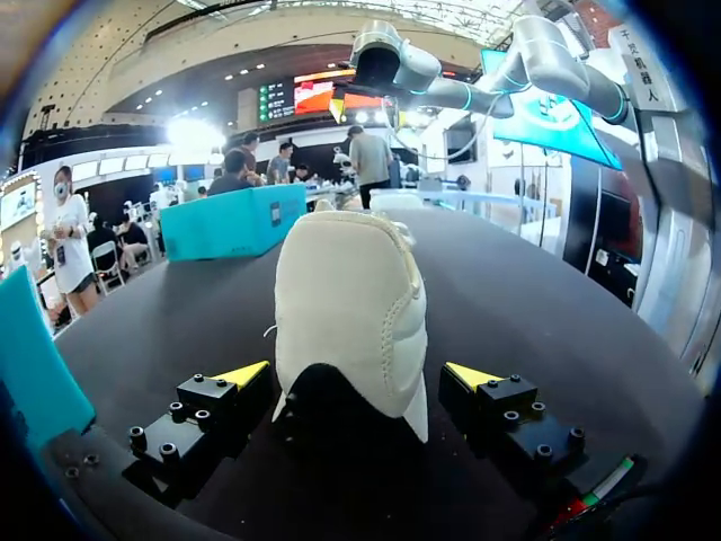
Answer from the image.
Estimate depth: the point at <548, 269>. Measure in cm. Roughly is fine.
Roughly 33 centimetres from the viewpoint.
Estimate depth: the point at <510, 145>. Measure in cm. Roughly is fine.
Roughly 314 centimetres from the viewpoint.
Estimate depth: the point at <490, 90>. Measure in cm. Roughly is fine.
Roughly 49 centimetres from the viewpoint.
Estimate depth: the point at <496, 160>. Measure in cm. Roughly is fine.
Roughly 369 centimetres from the viewpoint.
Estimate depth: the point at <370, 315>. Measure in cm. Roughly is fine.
Roughly 8 centimetres from the viewpoint.
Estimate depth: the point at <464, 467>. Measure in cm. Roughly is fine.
Roughly 9 centimetres from the viewpoint.
